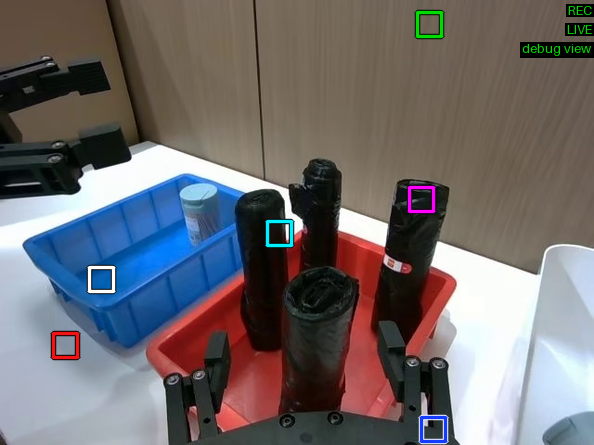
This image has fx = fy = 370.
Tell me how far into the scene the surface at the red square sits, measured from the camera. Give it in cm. 38 cm
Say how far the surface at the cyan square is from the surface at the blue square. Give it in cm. 20 cm
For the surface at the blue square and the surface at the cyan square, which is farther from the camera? The surface at the cyan square
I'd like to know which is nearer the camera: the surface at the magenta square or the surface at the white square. The surface at the magenta square
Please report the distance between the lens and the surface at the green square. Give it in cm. 42 cm
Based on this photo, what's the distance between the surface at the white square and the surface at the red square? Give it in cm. 10 cm
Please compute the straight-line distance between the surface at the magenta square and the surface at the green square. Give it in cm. 24 cm
